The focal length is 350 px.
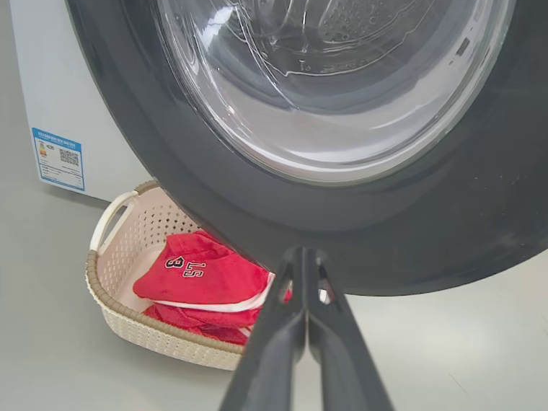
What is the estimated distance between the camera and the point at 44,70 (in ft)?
1.461

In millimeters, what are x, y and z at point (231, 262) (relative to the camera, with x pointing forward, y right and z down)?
(479, -56, 78)

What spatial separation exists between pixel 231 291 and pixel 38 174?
0.367m

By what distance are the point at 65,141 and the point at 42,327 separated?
0.829ft

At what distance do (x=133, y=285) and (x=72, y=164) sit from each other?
224mm

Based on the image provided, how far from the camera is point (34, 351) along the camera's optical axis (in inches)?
16.10

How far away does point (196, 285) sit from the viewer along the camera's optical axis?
1.481 feet

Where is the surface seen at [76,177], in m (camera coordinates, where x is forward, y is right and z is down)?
(0.560, -0.303, -0.042)

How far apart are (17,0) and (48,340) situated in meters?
0.384

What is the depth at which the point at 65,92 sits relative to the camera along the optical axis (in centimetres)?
46.1

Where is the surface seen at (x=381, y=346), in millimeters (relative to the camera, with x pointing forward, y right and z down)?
(652, 210, 274)

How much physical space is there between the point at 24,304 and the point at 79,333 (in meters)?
0.074

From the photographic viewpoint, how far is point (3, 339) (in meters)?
0.403

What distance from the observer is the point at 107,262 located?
1.399 feet

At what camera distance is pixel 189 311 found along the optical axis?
0.452 meters

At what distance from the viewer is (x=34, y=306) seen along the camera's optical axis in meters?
0.439

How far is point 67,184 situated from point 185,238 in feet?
0.770

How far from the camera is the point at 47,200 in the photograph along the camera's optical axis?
0.560 metres
